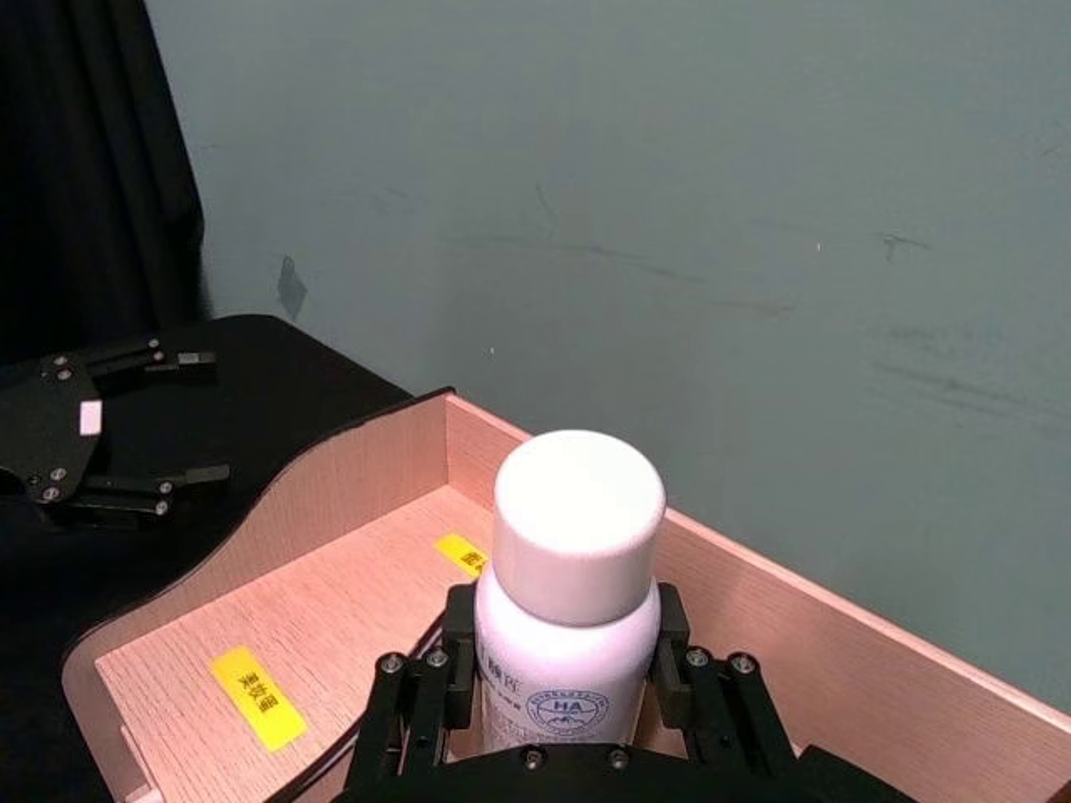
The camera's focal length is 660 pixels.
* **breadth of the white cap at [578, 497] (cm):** 3
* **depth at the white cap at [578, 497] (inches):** 5
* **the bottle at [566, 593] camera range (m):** 0.12
